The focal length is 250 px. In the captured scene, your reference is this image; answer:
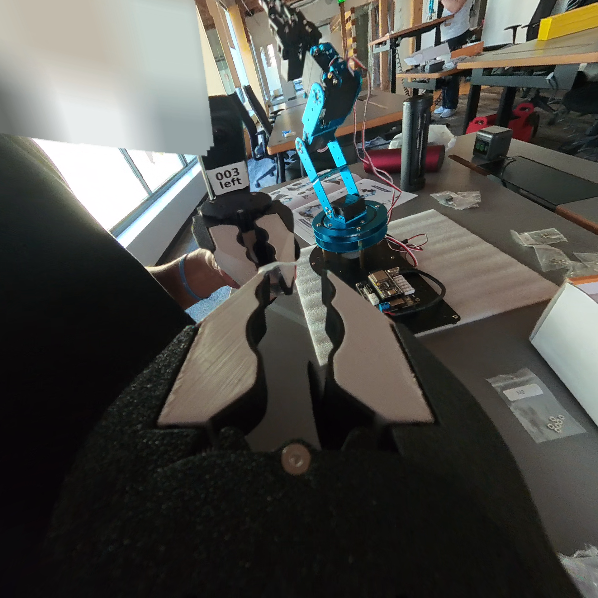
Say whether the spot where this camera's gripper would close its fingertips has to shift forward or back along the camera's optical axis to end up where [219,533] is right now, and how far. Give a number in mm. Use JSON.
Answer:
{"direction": "back", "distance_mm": 110}

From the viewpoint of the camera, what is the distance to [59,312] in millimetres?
212

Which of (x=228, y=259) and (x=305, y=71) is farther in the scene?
(x=305, y=71)

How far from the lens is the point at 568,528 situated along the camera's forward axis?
0.174 metres

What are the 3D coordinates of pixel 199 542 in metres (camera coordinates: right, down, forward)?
(-0.016, 0.040, 0.041)

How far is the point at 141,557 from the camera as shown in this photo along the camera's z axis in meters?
0.040

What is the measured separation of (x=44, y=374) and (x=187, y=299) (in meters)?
0.197

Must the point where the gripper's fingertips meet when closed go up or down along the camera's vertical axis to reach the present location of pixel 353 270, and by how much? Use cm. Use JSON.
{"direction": "up", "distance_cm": 3.3}

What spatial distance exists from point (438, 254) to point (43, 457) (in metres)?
0.500

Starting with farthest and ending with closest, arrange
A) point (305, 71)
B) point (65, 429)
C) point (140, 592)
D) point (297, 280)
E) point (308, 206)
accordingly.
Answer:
1. point (308, 206)
2. point (297, 280)
3. point (305, 71)
4. point (65, 429)
5. point (140, 592)

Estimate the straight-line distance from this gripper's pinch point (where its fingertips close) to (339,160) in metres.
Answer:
0.328

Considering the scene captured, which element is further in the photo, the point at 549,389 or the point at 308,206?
the point at 308,206

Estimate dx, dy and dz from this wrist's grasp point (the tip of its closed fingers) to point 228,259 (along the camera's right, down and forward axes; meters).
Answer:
(-0.054, -0.015, 0.041)

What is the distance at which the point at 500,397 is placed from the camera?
0.242m

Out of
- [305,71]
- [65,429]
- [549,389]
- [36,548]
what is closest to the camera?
[36,548]

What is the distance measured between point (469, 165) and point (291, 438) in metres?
0.778

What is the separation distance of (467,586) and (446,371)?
48 millimetres

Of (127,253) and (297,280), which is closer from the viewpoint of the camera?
(127,253)

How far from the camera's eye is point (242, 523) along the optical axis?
4.3cm

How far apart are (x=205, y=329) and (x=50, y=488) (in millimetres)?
182

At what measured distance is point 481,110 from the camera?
11.452 feet

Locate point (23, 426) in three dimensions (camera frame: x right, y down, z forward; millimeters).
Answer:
(-184, 85, 168)

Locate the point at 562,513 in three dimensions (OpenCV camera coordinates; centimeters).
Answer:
(18.8, 15.3, 17.9)

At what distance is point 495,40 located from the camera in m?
4.927

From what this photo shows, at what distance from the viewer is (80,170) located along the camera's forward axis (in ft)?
6.642

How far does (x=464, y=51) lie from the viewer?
2335 millimetres

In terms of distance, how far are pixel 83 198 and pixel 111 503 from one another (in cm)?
271.0
